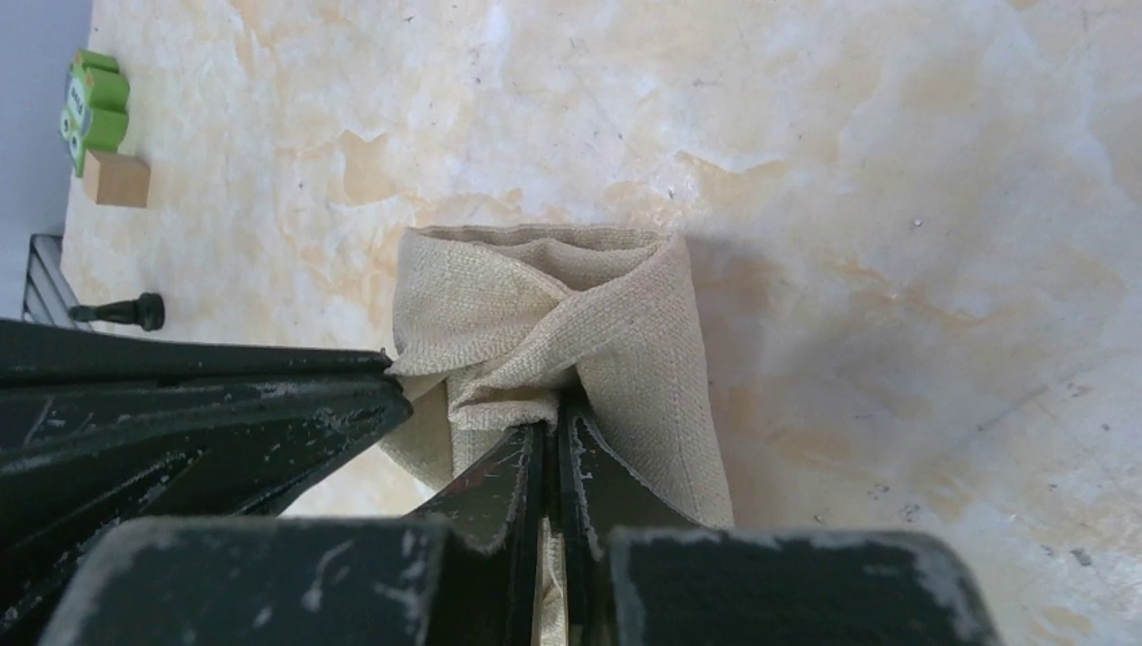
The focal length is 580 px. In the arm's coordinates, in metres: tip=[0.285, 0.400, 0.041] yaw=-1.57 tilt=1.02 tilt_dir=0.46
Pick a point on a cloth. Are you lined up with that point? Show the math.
Cloth: pixel (536, 306)
Where the gripper would land if it went straight down: (555, 407)
Error right in the image ≈ 0.013 m, after correcting for the viewing angle (in raw pixels, the point is left of the landing spot)
Error up in the image ≈ 0.025 m
Image right, in the arm's axes = (cos(yaw), sin(yaw)) = (cos(-1.57), sin(-1.57)) = (0.001, -1.000)
Image up, in the arm's axes = (-sin(yaw), cos(yaw)) = (1.000, 0.001)
Move = error right × image right + error up × image up = 0.013 × (0.001, -1.000) + 0.025 × (1.000, 0.001) = (0.025, -0.013) m
New position = tip + move = (0.285, 0.400) + (0.025, -0.013) = (0.310, 0.387) m
Distance to move = √(0.025² + (-0.013)²) = 0.028 m
Lined up (within 0.02 m)? 0.028 ≥ 0.02, so no
